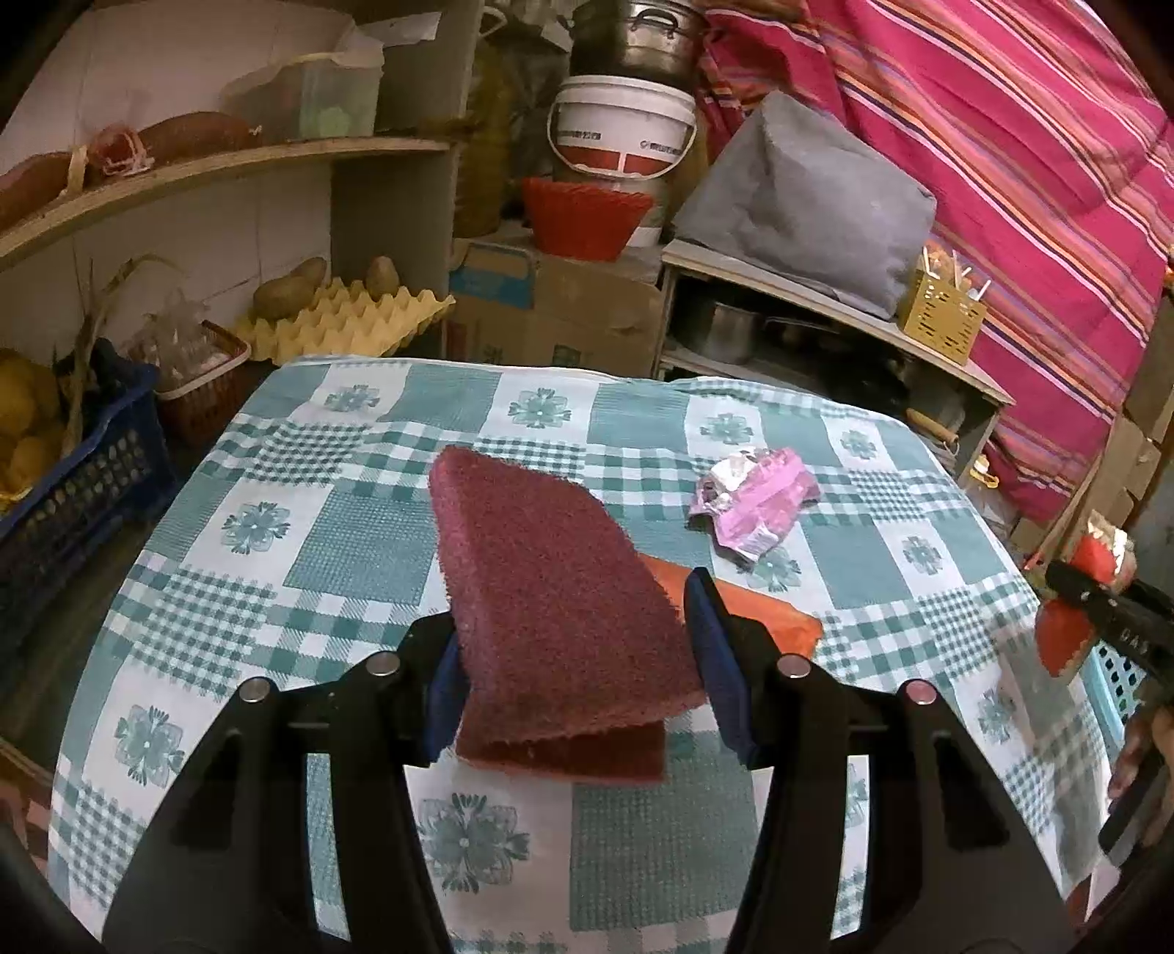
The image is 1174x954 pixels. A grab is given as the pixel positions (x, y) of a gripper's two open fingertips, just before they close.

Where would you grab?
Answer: [[706, 461], [805, 517]]

